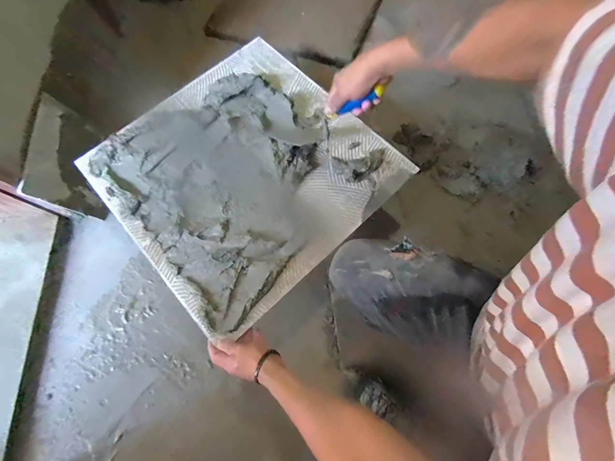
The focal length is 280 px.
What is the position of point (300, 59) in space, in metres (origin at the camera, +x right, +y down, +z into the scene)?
(-0.028, -0.644, 1.067)

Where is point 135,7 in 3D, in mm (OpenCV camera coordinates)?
(-645, -833, 1059)

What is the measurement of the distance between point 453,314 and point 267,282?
1.130ft

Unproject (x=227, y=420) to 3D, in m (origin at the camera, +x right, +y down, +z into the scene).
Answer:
(-0.203, 0.485, 0.722)

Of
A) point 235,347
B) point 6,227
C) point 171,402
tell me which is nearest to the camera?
point 235,347

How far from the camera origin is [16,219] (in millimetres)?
832

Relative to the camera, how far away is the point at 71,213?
2.791ft

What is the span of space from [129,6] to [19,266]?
97.7 centimetres

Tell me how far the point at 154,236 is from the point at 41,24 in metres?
0.801

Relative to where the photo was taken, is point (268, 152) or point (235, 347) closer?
point (235, 347)

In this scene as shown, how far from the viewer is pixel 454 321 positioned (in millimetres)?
446

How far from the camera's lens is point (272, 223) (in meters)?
0.641

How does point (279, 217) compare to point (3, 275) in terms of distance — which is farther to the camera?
point (3, 275)

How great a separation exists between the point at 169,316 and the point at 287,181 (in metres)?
0.510

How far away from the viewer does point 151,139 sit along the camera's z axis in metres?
0.703

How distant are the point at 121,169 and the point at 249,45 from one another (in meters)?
0.490

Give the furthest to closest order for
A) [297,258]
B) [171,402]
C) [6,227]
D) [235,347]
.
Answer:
[6,227], [171,402], [297,258], [235,347]

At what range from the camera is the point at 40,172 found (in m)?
0.721

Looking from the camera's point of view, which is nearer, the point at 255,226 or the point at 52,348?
the point at 255,226

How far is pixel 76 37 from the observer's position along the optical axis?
91.5 cm

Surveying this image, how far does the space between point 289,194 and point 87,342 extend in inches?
27.64

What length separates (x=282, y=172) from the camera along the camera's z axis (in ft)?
2.159

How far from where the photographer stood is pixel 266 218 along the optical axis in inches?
25.29
